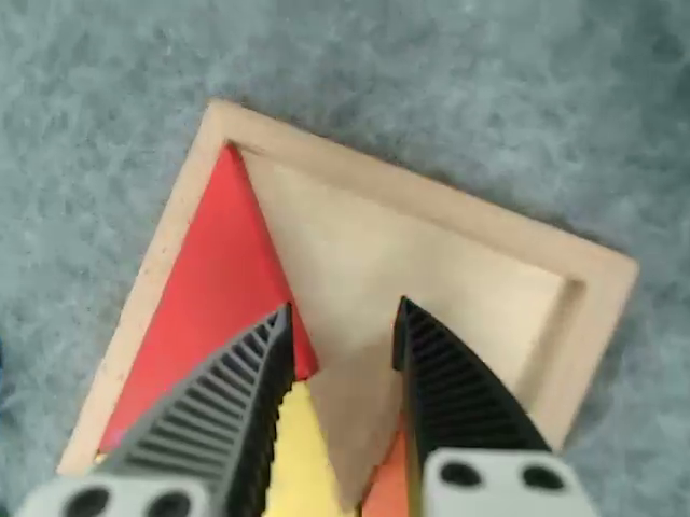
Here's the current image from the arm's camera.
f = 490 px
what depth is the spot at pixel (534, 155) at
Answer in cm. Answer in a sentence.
The estimated depth of the spot at pixel (534, 155) from the camera is 13.2 cm.
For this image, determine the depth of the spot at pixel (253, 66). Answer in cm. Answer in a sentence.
From where the picture was taken, the spot at pixel (253, 66) is about 15.0 cm away.
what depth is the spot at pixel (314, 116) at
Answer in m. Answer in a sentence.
The depth of the spot at pixel (314, 116) is 0.145 m.
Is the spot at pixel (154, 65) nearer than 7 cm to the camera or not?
No
